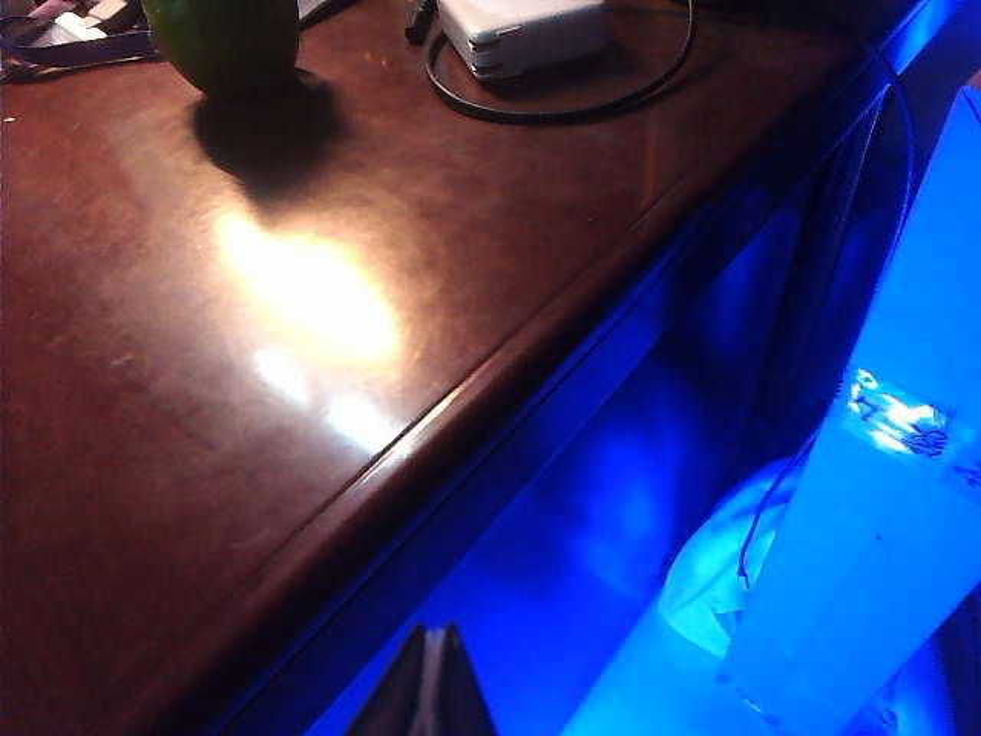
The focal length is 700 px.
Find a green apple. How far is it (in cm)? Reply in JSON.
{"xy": [233, 46], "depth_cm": 36.7}
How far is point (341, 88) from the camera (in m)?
0.395
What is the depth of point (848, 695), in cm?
56.3
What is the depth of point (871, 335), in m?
0.365
